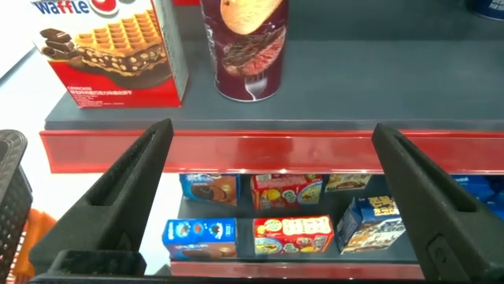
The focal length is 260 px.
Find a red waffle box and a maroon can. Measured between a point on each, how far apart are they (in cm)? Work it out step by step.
Red waffle box: at (114, 52), depth ≈ 18.7 cm
Maroon can: at (246, 47), depth ≈ 19.2 cm
Gap across the image ≈ 9.6 cm
Depth gap = 19.2 - 18.7 = 0.5 cm
Straight-line distance = √(gap across the image² + depth gap²) = √(9.6² + 0.5²) = 9.6 cm
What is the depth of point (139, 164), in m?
0.095
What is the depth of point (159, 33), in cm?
17.7
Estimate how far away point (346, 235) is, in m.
0.474
